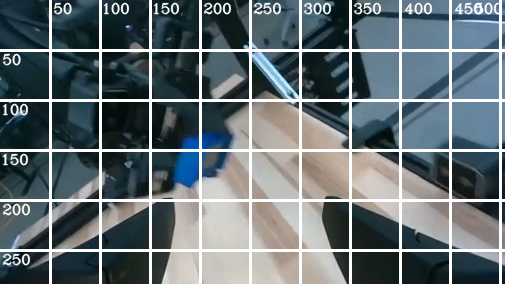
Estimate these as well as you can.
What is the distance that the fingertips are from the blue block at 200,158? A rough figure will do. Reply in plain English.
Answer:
Distance is 100 mm.
